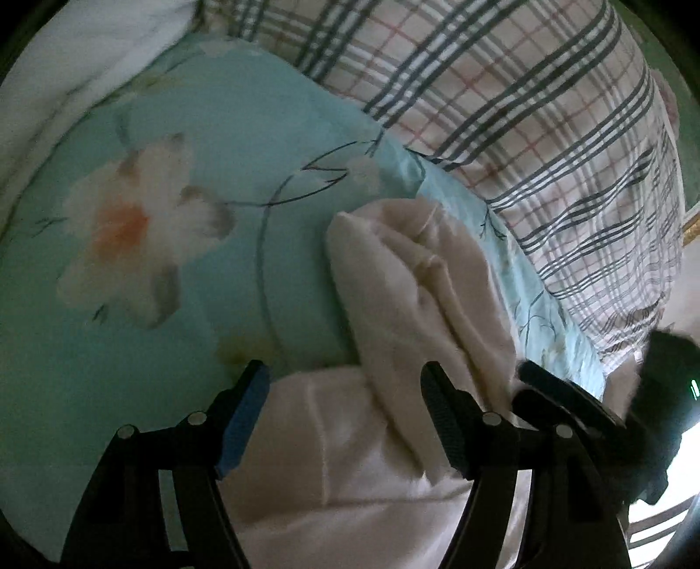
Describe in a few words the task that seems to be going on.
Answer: Handling or folding fabric on a bed
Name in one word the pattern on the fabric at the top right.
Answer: Plaid
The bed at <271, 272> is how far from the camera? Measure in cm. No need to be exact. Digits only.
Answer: 16
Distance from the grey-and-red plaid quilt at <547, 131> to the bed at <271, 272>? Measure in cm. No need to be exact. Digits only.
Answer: 27
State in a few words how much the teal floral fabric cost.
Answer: Can't tell from the photo
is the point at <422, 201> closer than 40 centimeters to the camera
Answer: Yes.
